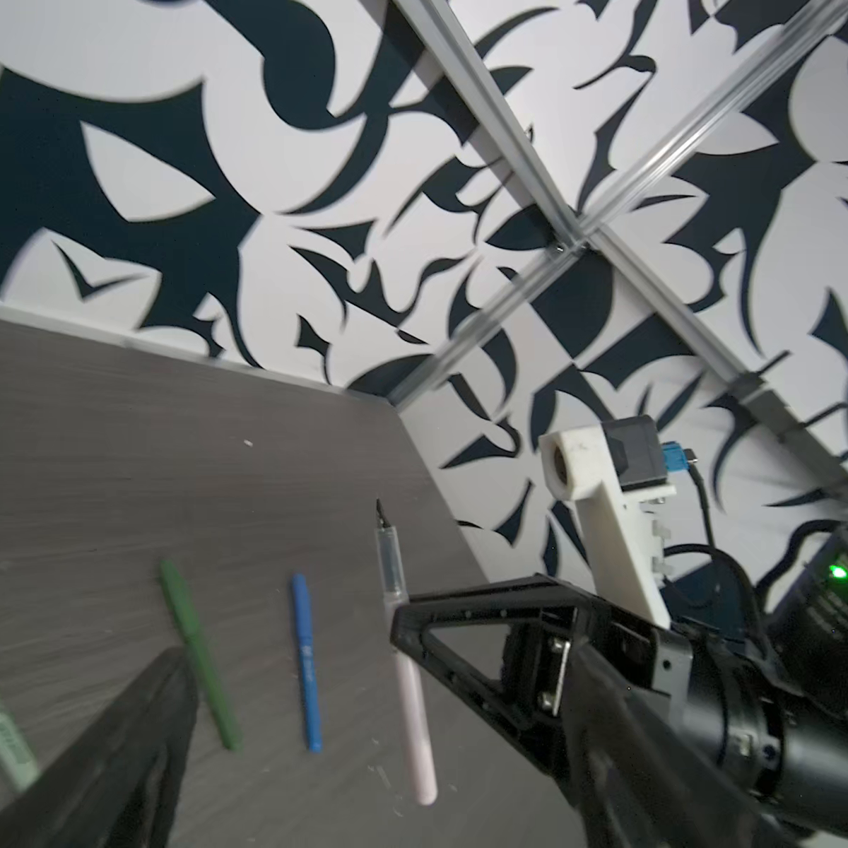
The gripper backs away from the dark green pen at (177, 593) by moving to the right.
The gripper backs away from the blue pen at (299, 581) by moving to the right.
